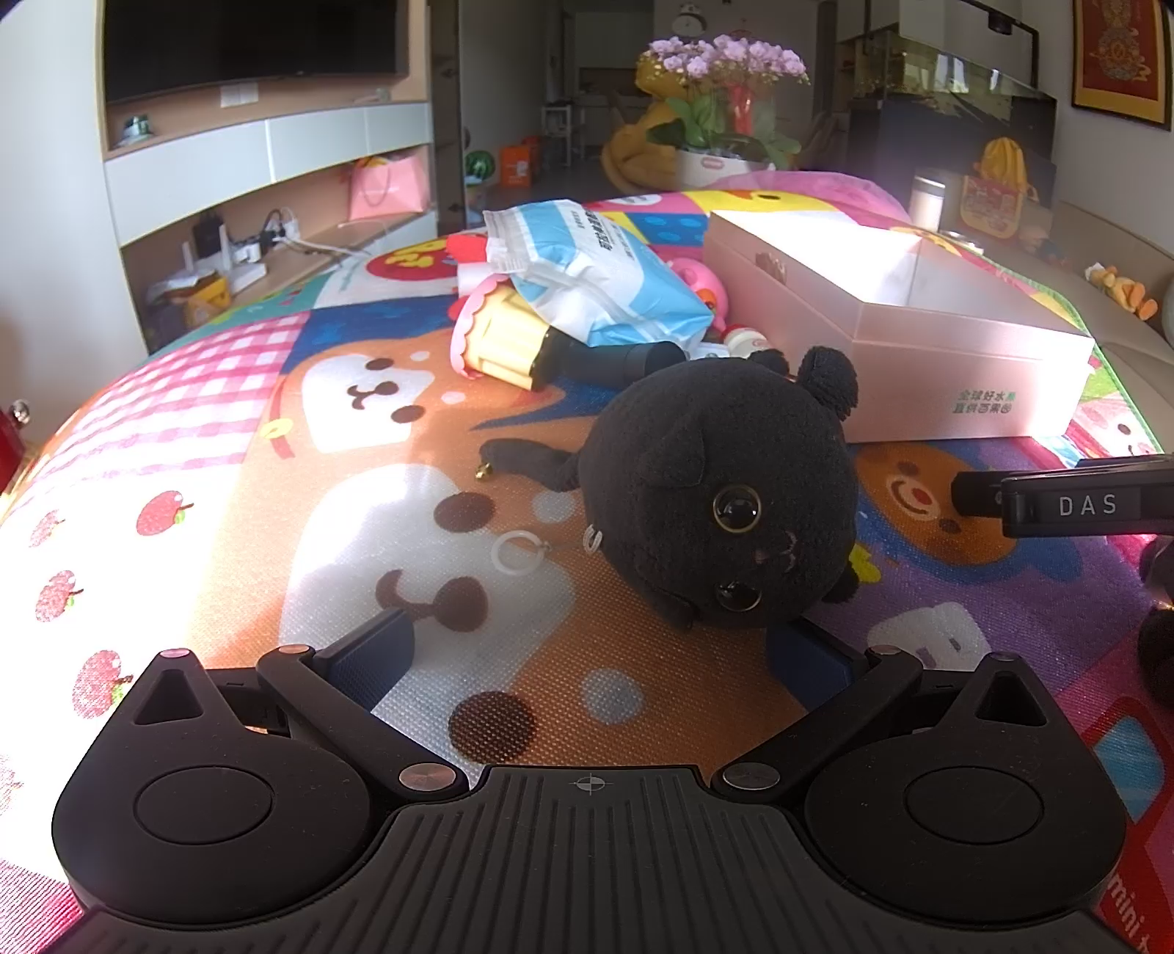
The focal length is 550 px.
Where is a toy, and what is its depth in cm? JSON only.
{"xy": [715, 475], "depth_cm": 11.2}
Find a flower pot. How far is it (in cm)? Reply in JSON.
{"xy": [698, 170], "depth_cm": 115.7}
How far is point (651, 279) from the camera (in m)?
0.230
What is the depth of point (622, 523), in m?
0.120
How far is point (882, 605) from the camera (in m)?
0.160
